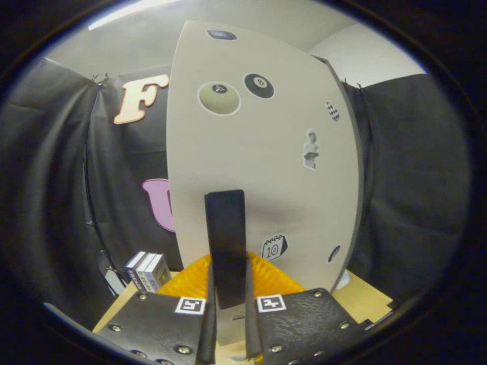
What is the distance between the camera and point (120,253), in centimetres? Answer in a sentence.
The depth of point (120,253) is 59.2 centimetres.
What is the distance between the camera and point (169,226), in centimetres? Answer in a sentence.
The depth of point (169,226) is 65.6 centimetres.
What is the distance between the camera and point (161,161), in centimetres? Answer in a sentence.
The depth of point (161,161) is 63.1 centimetres.
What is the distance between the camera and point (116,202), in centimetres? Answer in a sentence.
The depth of point (116,202) is 59.1 centimetres.
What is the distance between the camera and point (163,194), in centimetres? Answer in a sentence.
The depth of point (163,194) is 64.4 centimetres.
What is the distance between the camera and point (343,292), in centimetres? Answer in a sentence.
The depth of point (343,292) is 49.6 centimetres.
